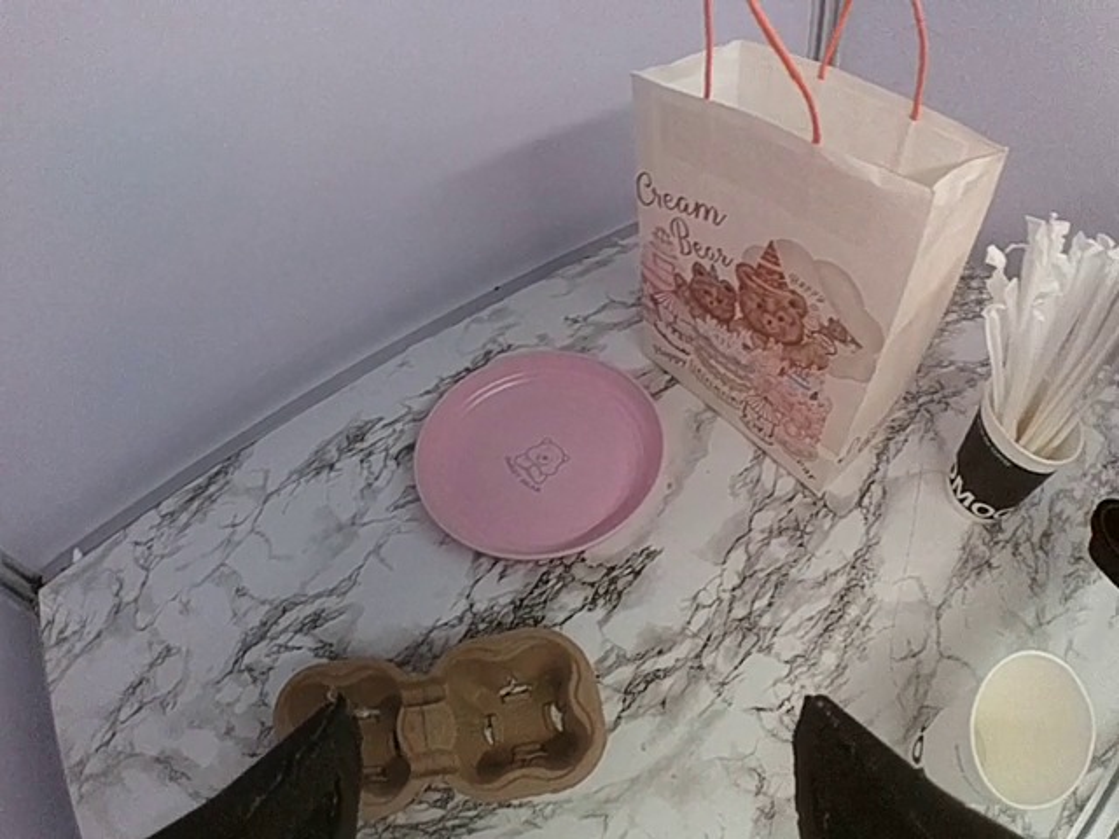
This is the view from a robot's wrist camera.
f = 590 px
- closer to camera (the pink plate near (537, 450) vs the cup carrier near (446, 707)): cup carrier
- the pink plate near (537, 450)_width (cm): 19.5
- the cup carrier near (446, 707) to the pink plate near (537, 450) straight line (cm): 22.3
